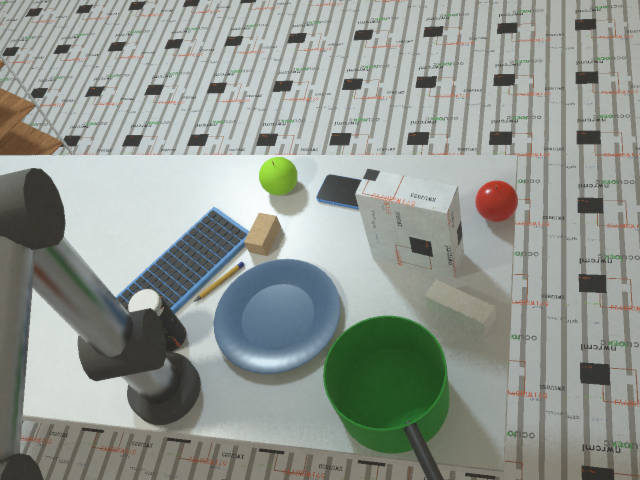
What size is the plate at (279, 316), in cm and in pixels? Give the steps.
Physical size ≈ 24.9 cm
Opposite edges: (214, 316), (339, 316)
Size in pixels = 339 − 214 = 125 px
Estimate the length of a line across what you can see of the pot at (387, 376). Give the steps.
Physical size ≈ 22.2 cm
Opposite edges: (381, 451), (392, 316)
Size in pixels = √((392 − 381)² + (451 − 316)²) = 135 px
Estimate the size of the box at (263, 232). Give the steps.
Physical size ≈ 8.5 cm
Opposite edges: (253, 252), (272, 215)
Size in pixels = √((272 − 253)² + (252 − 215)²) = 42 px
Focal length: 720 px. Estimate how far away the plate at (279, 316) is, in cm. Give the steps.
Distance = focal length × physical size ÷ size in pixels = 720 × 24.9 ÷ 125 = 143.4 cm
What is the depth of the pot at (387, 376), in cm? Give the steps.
Distance = focal length × physical size ÷ size in pixels = 720 × 22.2 ÷ 135 = 118.4 cm
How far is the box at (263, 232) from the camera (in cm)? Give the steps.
Distance = focal length × physical size ÷ size in pixels = 720 × 8.5 ÷ 42 = 145.7 cm
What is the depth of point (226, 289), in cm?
143.9
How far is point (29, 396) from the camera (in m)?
1.41
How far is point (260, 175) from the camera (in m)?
1.53
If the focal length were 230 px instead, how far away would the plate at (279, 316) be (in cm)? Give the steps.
Distance = focal length × physical size ÷ size in pixels = 230 × 24.9 ÷ 125 = 45.8 cm
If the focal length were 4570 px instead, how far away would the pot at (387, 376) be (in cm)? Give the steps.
Distance = focal length × physical size ÷ size in pixels = 4570 × 22.2 ÷ 135 = 751.5 cm
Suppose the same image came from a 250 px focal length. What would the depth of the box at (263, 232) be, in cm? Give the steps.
Distance = focal length × physical size ÷ size in pixels = 250 × 8.5 ÷ 42 = 50.6 cm
